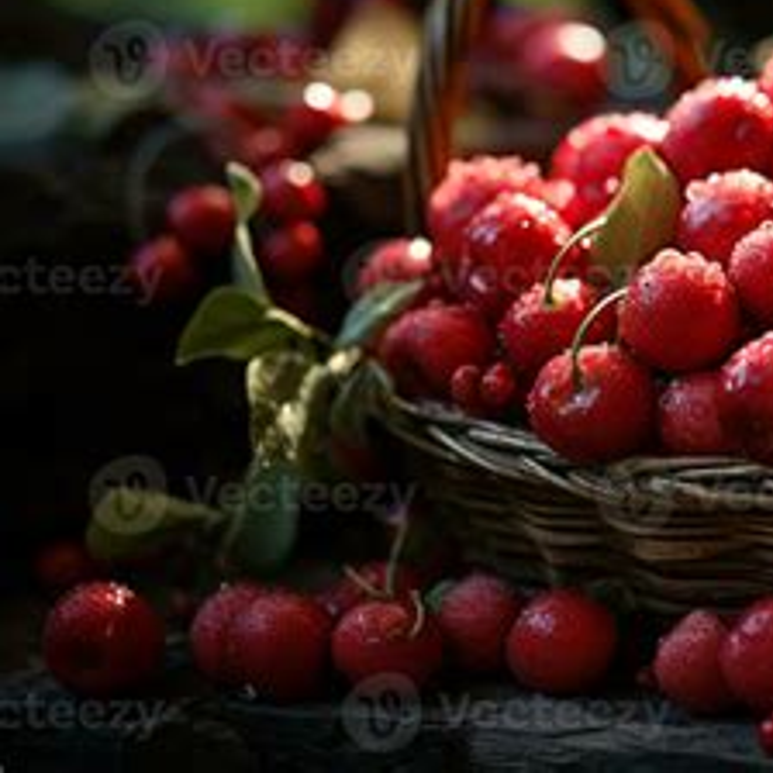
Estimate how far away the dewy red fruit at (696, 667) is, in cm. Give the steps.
Endpoints: (699, 610), (699, 713)
Physical size ≈ 2.4 cm
Size in the image = 713 - 610 = 103 px
Focal length ≈ 4030 px
Distance = focal length · physical size / size in the image = 4030 · 2.4 / 103 = 93.9 cm
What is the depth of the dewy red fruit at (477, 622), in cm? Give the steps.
Endpoints: (477, 573), (477, 671)
Physical size ≈ 2.4 cm
Size in the image = 671 - 573 = 98 px
Distance = focal length · physical size / size in the image = 4030 · 2.4 / 98 = 98.7 cm
